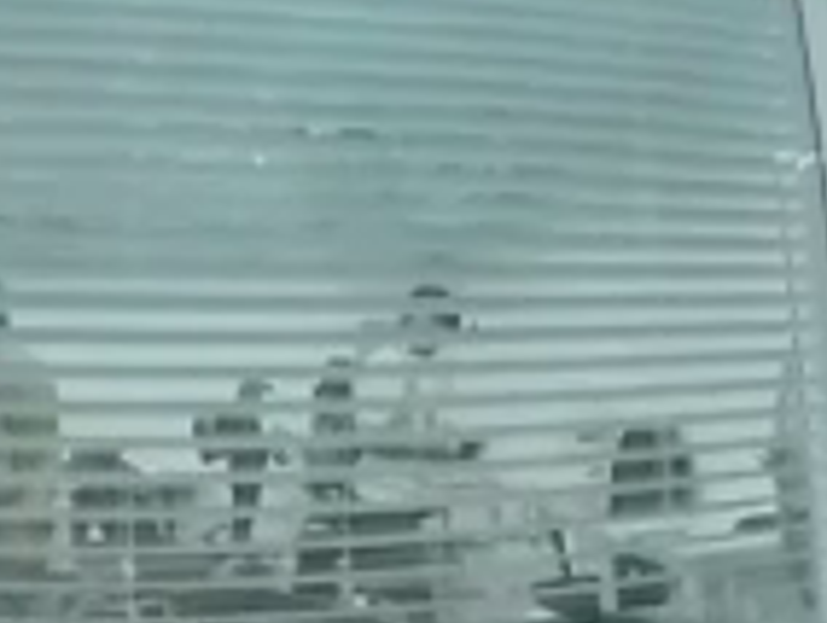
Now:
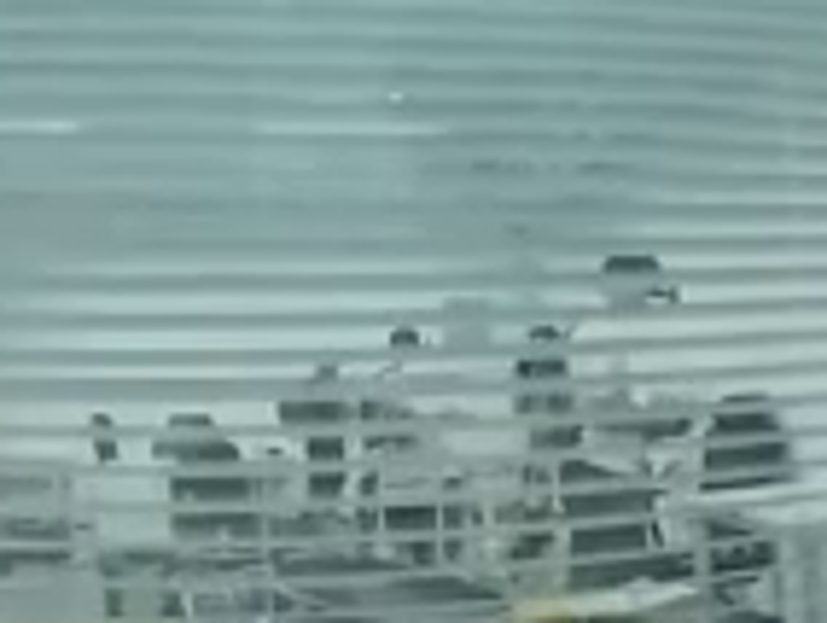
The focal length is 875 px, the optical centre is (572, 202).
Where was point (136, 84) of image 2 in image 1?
[38, 112]
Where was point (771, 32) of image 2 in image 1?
[659, 77]
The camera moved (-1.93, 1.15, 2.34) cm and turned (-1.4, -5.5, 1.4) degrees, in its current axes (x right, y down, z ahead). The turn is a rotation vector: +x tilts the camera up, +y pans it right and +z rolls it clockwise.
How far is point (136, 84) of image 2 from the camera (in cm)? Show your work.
In image 1: (38, 112)
Lens distortion: too large to triangulate
Depth by eye ≈ 51.6 cm
